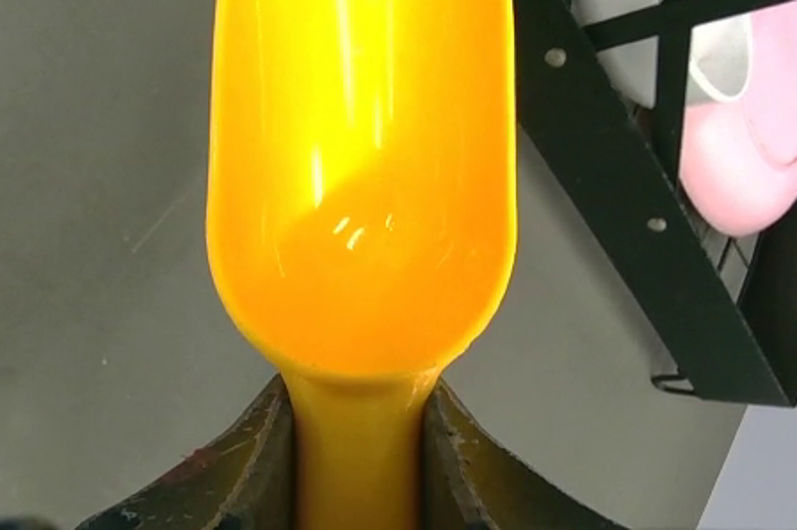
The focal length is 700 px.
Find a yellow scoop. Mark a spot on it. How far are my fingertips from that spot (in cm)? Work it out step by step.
Where the fingertips would meet: at (361, 378), depth ≈ 14.9 cm
Yellow scoop: at (365, 214), depth ≈ 12.4 cm
Ahead = object depth - fingertip depth = 12.4 - 14.9 = -2.5 cm
Right of the fingertips ≈ 0.1 cm
Down from the fingertips ≈ -3.2 cm
Total distance = sqrt(ahead^2 + right^2 + down^2) = sqrt((-2.5)^2 + 0.1^2 + (-3.2)^2) = 4.1 cm
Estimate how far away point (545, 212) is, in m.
0.360
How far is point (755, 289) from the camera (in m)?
0.445
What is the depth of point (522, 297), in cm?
35.3
